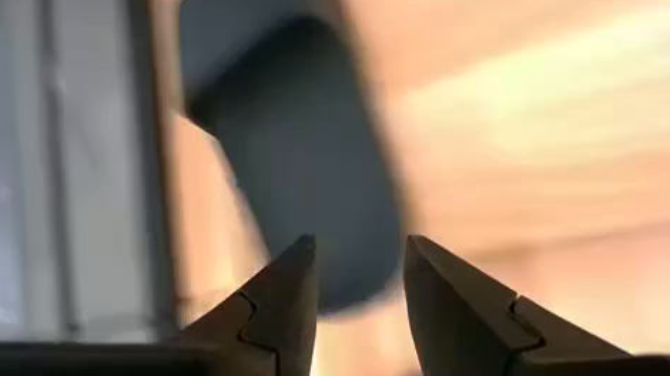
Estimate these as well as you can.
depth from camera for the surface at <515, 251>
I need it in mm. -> 240mm
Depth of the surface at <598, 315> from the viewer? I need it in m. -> 0.24m
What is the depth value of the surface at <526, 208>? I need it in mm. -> 225mm
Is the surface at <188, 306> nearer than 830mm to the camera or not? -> Yes
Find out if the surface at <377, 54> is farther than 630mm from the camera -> No
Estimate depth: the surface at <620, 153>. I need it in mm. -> 210mm
